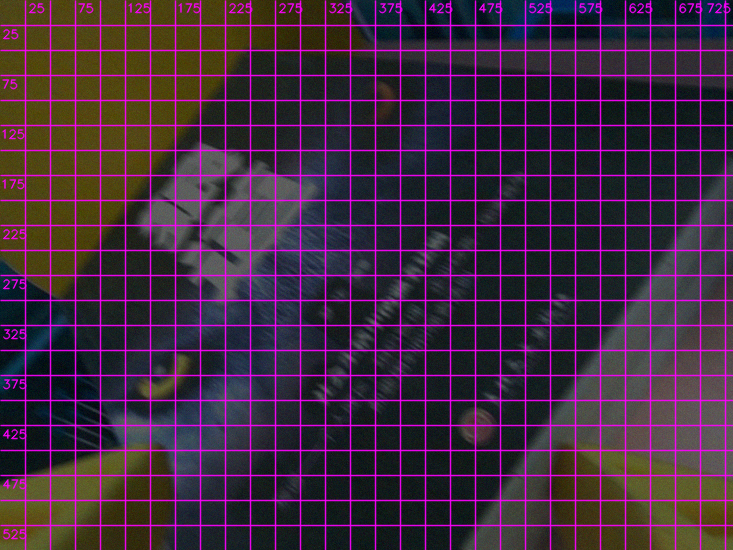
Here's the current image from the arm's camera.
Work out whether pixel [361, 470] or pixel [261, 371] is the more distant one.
Ranking pixel [361, 470] and pixel [261, 371] by depth, the farther comes out as pixel [261, 371].

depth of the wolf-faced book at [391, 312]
The camera sees the wolf-faced book at [391, 312] at a depth of 114 mm.

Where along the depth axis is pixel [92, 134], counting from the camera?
Seen from the camera, pixel [92, 134] lies at a depth of 212 mm.

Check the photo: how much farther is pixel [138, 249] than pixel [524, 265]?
The depth of pixel [138, 249] minus the depth of pixel [524, 265] comes out to 96 mm.

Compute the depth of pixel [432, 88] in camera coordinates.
Pixel [432, 88] lies at roughly 150 mm from the camera.

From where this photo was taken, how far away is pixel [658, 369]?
Pixel [658, 369] is at a depth of 107 mm.

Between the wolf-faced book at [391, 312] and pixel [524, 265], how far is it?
The straight-line distance between pixel [524, 265] and the wolf-faced book at [391, 312] is 30 mm.

